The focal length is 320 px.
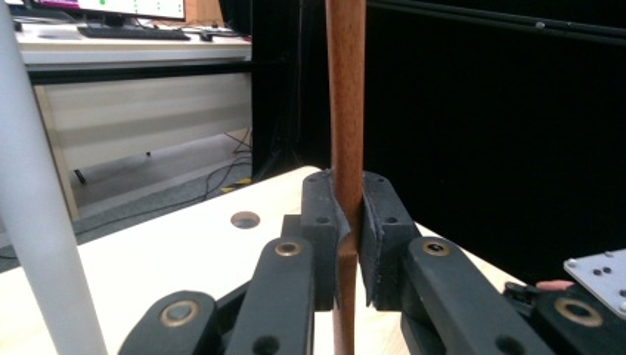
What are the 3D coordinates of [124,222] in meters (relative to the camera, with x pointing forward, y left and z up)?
(1.409, 0.833, -0.198)

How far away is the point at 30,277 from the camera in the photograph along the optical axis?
134 mm

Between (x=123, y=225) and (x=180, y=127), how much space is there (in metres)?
0.529

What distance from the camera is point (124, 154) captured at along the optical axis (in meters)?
1.433

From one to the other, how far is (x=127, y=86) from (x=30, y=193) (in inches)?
56.50

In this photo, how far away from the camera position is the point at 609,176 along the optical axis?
91.3 cm

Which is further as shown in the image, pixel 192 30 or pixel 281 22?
pixel 192 30

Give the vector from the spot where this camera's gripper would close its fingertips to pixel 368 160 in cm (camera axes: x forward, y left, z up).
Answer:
(134.9, -24.1, 8.6)

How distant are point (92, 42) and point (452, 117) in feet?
4.388

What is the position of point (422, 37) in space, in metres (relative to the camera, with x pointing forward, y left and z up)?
(1.147, -0.394, 0.503)

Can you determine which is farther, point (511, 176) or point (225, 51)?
point (225, 51)

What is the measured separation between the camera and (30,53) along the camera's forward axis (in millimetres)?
1006

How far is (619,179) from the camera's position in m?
0.900

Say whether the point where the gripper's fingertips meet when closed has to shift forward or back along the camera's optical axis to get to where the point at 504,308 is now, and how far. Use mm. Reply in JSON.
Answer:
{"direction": "back", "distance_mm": 61}

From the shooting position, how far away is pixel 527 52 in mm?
953

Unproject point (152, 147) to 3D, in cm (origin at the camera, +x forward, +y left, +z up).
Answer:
(152.2, 76.5, 14.6)

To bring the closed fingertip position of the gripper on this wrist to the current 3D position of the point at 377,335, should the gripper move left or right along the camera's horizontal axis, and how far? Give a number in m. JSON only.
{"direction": "right", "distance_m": 0.068}

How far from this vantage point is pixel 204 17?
79.72 inches

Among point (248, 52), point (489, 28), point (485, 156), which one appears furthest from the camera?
point (248, 52)

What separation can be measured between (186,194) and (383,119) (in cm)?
106.3

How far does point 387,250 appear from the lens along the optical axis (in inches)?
3.03

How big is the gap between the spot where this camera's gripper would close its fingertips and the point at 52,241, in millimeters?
118

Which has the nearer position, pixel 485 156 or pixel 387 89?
pixel 485 156

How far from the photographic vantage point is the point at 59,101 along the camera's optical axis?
1.164 meters

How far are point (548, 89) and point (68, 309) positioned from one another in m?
1.184

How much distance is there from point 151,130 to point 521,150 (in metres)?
1.509

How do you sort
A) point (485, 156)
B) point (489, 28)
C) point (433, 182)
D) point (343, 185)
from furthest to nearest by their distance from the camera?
point (433, 182), point (485, 156), point (489, 28), point (343, 185)
